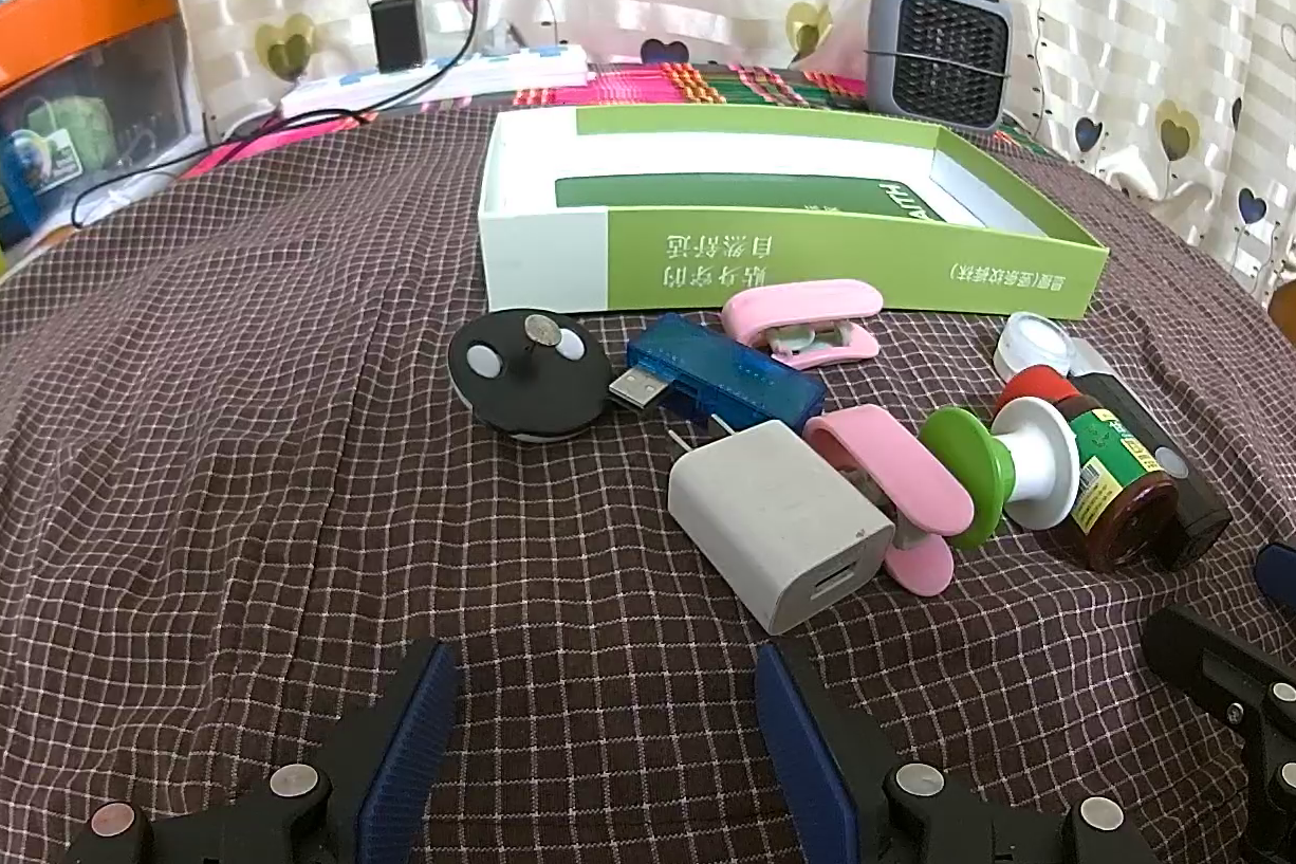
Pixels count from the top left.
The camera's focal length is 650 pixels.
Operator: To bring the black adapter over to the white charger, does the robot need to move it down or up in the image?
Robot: down
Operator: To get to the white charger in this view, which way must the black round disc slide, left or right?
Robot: right
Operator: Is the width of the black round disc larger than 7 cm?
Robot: No.
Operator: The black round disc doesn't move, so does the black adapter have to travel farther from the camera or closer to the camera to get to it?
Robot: closer
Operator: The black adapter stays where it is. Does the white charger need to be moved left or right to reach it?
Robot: left
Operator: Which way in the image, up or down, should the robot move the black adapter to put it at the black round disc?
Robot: down
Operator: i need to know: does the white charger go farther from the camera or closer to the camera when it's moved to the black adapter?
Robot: farther
